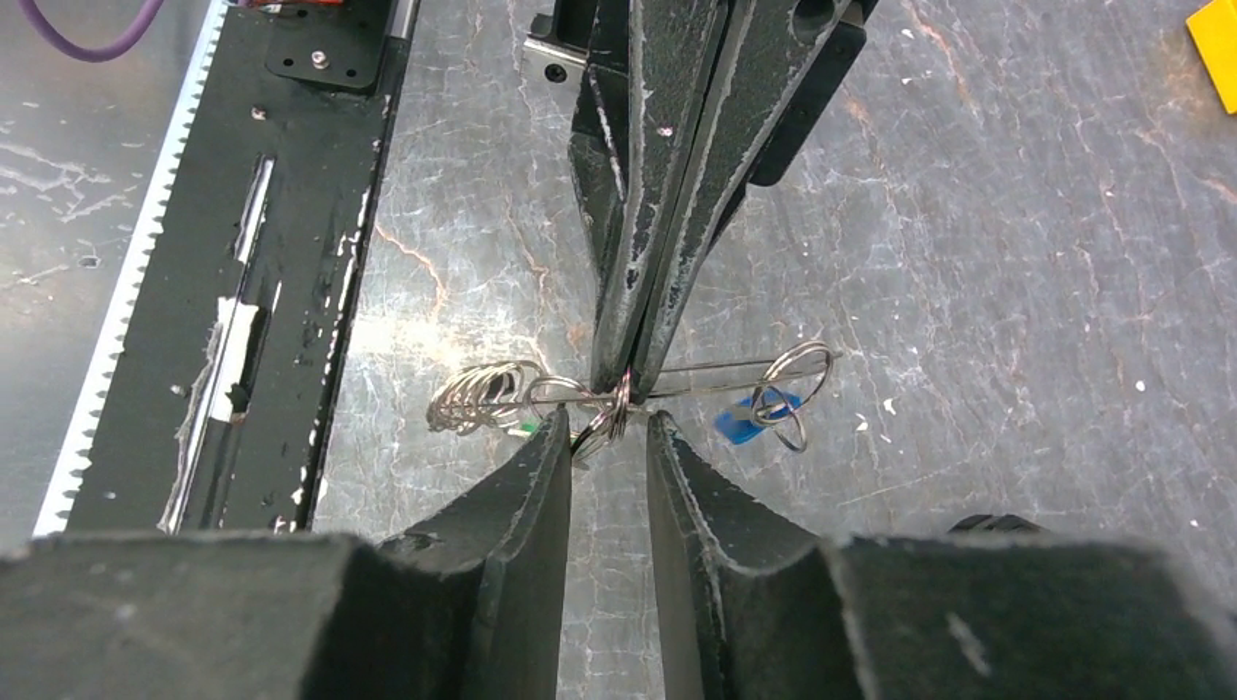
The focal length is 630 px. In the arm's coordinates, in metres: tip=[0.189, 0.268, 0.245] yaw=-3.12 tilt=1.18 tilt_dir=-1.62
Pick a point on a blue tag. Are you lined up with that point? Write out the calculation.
Blue tag: at (733, 423)
Going straight down, the gripper lands at: (543, 491)
Gap right in the image ~ 0.119 m
Gap up in the image ~ 0.044 m
Image right, in the arm's axes = (cos(yaw), sin(yaw)) = (cos(-3.12), sin(-3.12)) = (-1.000, -0.022)
Image up, in the arm's axes = (-sin(yaw), cos(yaw)) = (0.022, -1.000)
Move = gap right * image right + gap up * image up = 0.119 * (-1.000, -0.022) + 0.044 * (0.022, -1.000) = (-0.118, -0.047) m
New position = tip + move = (0.189, 0.268) + (-0.118, -0.047) = (0.071, 0.221) m
Length of the move = sqrt((-0.118)**2 + (-0.047)**2) = 0.127 m
Lined up (within 0.02 m)? 0.127 >= 0.02, so no
